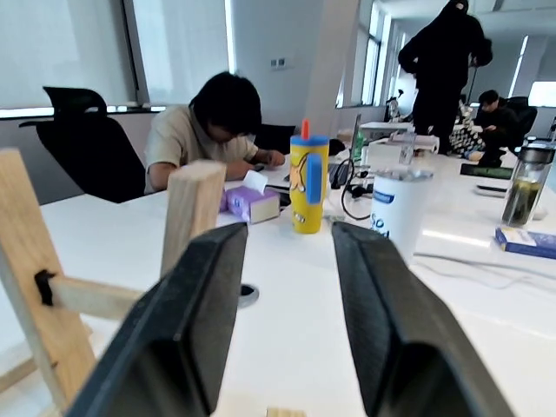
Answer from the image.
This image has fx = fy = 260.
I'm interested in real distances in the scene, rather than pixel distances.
the spot at (213, 145)–the spot at (385, 200) distance: 91.5 centimetres.
closest between the spot at (473, 150) and the spot at (445, 390): The spot at (445, 390).
the spot at (473, 150) ↔ the spot at (306, 225) distance: 122.8 centimetres.
the spot at (385, 200) z-depth: 40.7 centimetres.
deeper of the spot at (213, 145) and the spot at (493, 257): The spot at (213, 145).
lens-to-spot at (306, 225) distance: 59.3 centimetres.
camera depth of the spot at (207, 136): 110.8 centimetres.
